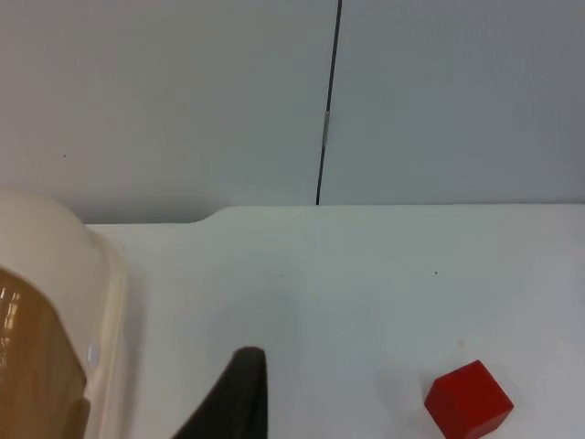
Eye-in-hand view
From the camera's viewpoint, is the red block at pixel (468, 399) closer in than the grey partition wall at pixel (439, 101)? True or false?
True
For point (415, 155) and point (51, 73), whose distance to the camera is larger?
Point (415, 155)
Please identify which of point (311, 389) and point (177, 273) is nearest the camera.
Point (311, 389)
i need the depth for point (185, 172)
Approximately 64.8 centimeters
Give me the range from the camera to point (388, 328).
Approximately 58.0 centimeters
